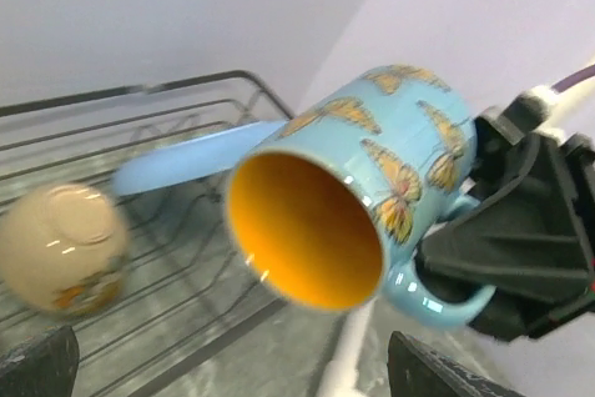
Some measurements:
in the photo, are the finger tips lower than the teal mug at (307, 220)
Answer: yes
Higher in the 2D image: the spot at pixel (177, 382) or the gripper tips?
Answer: the gripper tips
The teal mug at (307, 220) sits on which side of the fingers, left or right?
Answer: right
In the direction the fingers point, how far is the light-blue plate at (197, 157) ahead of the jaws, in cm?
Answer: 27.5 cm
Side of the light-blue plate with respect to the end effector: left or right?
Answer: left
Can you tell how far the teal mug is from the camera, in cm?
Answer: 27.5 cm
